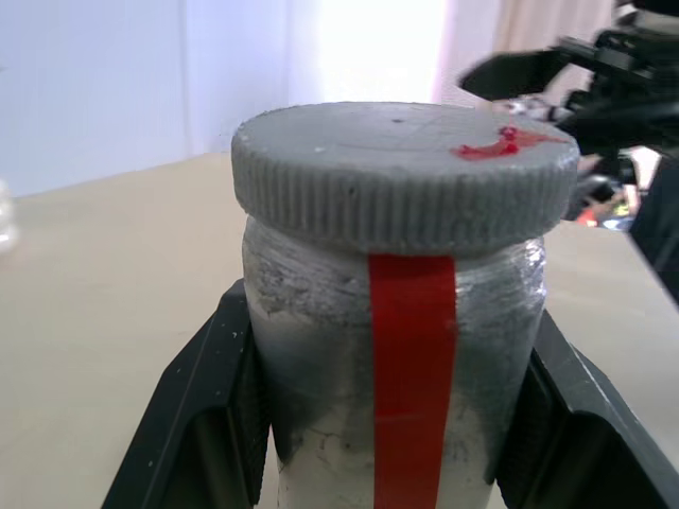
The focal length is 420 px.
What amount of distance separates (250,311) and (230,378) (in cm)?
1.1

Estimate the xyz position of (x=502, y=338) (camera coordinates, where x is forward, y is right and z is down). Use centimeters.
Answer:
(5.7, 2.2, 1.1)

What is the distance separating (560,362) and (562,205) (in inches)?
0.95

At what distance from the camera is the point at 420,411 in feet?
0.189

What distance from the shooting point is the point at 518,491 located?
6.5cm

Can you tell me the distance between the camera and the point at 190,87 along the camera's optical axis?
0.763m

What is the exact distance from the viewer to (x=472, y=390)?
5.8 centimetres

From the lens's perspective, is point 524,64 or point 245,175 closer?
point 245,175

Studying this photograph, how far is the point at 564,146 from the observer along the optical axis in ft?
0.198

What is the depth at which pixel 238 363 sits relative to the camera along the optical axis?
6.3cm

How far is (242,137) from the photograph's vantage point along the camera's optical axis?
6.0 centimetres

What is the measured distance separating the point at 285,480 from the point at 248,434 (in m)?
0.019

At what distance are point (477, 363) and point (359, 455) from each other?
23mm

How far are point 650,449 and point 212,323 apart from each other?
0.066 m

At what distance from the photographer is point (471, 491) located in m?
0.067

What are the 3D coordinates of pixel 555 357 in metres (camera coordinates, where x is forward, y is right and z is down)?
(0.064, 0.033, 0.016)

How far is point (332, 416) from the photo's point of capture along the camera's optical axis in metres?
0.060

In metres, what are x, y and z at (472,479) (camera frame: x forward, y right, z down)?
(0.066, 0.021, 0.036)

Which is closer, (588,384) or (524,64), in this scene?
(588,384)
